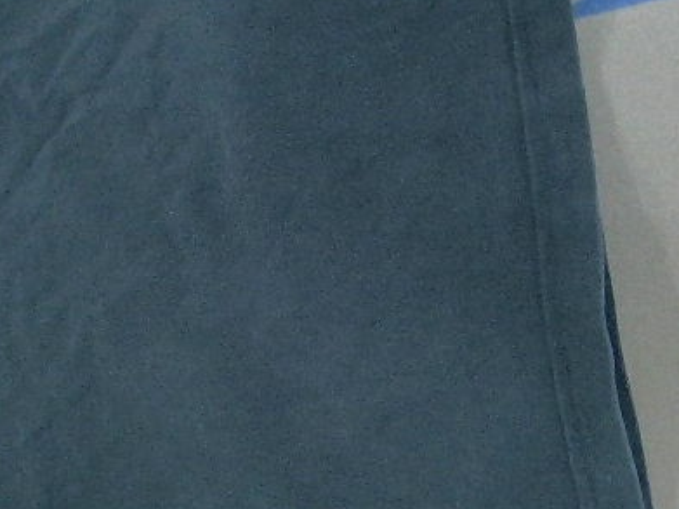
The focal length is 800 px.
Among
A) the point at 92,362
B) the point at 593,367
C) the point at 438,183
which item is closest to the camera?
the point at 593,367

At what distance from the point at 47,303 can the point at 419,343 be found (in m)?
0.191

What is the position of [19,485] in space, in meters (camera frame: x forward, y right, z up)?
(0.396, -0.164, -0.118)

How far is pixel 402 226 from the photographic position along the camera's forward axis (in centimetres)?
32.0

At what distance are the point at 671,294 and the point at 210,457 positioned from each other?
199 millimetres

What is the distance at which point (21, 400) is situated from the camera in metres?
0.397

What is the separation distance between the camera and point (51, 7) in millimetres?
387

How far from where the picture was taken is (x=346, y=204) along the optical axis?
329mm

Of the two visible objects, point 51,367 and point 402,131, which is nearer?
point 402,131

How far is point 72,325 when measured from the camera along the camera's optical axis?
38.4 centimetres

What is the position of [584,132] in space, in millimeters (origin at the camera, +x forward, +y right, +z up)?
(300, 88, 43)

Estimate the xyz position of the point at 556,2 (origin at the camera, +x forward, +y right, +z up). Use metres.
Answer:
(0.304, 0.078, 0.091)

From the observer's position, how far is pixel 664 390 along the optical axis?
0.291 m

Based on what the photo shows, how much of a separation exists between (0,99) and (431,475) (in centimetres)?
27.8

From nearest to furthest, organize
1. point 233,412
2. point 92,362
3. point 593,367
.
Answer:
point 593,367
point 233,412
point 92,362

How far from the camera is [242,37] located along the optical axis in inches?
13.75

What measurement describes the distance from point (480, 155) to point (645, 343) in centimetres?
9.1

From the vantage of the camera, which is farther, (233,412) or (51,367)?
(51,367)

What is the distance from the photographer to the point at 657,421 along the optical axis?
0.958ft

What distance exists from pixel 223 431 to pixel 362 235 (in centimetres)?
10.7

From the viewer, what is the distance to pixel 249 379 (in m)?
0.345

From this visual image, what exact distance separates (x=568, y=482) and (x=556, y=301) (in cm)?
6.6
